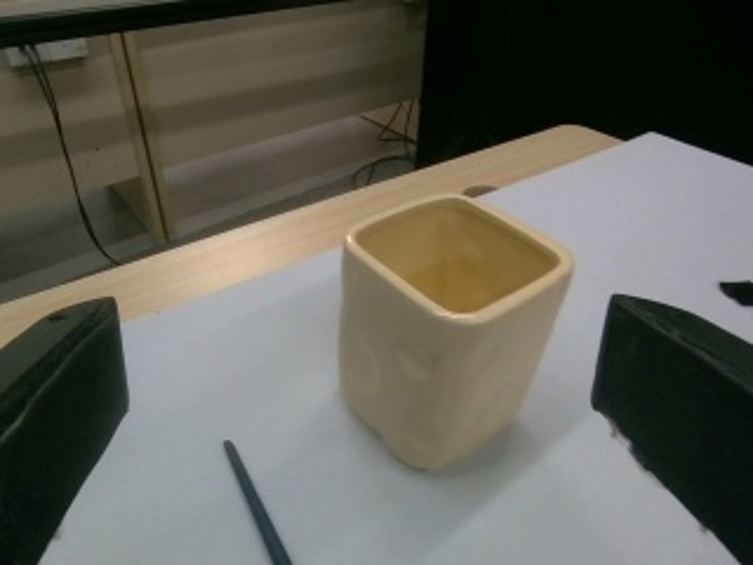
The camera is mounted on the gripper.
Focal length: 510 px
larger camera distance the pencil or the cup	the pencil
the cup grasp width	10.4 cm
